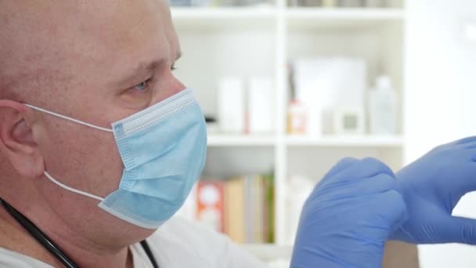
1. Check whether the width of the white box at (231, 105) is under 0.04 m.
no
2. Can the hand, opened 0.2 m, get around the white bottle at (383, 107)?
yes
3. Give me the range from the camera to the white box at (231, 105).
The white box at (231, 105) sits about 2.38 m away.
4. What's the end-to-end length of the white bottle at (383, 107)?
Roughly 0.16 m.
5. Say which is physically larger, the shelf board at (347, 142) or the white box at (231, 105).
The shelf board is bigger in reality.
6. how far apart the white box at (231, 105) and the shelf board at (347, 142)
It comes to 0.33 m.
